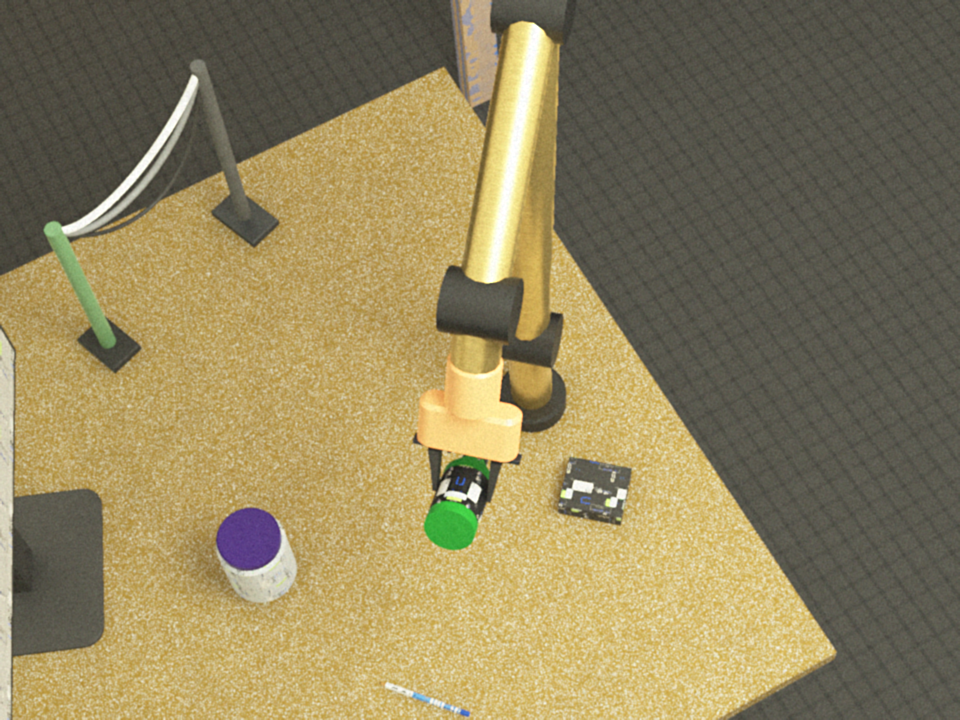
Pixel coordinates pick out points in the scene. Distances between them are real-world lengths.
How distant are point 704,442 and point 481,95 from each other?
875mm

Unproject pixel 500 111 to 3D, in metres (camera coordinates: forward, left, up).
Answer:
(1.867, -0.021, 0.251)

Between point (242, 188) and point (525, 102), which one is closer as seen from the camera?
point (525, 102)

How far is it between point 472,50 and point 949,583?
1353mm

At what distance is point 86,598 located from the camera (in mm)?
2372

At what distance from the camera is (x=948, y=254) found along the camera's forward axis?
3.55 metres

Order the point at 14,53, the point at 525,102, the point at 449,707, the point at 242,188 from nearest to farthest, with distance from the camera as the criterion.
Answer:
the point at 525,102
the point at 449,707
the point at 242,188
the point at 14,53

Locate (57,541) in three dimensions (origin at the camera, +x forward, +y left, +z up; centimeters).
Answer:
(241.1, 55.1, -23.7)

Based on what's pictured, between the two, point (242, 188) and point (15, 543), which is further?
point (242, 188)

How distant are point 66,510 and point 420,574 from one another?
0.48 m

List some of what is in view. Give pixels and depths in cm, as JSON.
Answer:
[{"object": "jar", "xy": [255, 555], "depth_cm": 226.8}, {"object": "box", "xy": [594, 490], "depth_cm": 238.4}]

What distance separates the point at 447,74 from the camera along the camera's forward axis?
2737 millimetres

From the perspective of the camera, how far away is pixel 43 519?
242.7cm

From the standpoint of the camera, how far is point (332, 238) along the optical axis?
261.6 centimetres

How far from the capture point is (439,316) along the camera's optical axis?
187.1 cm

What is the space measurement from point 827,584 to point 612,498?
1009 millimetres

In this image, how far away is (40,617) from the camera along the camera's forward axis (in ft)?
7.75

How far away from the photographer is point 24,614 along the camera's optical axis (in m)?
2.37
